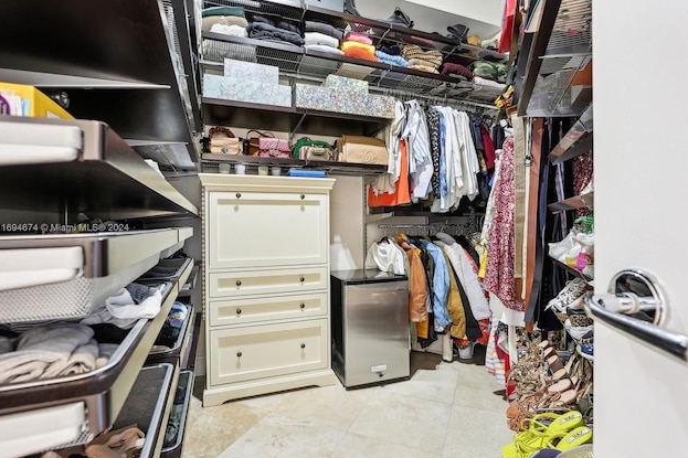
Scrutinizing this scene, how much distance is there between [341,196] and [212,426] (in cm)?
177

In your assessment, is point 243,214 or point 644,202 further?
point 243,214

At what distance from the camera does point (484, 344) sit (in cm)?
257

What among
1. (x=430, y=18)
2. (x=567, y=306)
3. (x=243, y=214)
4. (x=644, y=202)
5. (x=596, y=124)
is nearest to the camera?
(x=644, y=202)

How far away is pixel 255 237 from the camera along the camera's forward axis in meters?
2.02

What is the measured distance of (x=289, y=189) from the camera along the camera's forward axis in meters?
2.08

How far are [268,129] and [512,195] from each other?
5.76ft

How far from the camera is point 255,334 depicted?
2.01 m

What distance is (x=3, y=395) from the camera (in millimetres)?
321

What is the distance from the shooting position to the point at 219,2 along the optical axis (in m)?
2.07

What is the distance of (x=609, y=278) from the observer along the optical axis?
1.31 ft

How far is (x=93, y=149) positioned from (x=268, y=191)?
66.9 inches

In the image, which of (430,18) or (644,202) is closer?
(644,202)

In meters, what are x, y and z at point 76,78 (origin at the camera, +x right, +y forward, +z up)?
(-0.64, 0.77, 0.36)

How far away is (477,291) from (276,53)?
2.14 meters

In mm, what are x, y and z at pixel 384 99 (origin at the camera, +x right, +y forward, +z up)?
(281, 2239, 893)

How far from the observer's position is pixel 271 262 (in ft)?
6.69

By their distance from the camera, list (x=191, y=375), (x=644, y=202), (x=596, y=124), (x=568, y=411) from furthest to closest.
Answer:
(x=191, y=375) > (x=568, y=411) > (x=596, y=124) > (x=644, y=202)

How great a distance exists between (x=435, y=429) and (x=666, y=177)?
1.73 meters

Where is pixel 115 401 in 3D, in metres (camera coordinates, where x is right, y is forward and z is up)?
(-0.26, 0.37, -0.20)

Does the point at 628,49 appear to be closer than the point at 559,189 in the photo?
Yes

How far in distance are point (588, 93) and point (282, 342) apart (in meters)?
1.93

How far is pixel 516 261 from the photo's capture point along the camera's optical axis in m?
1.49
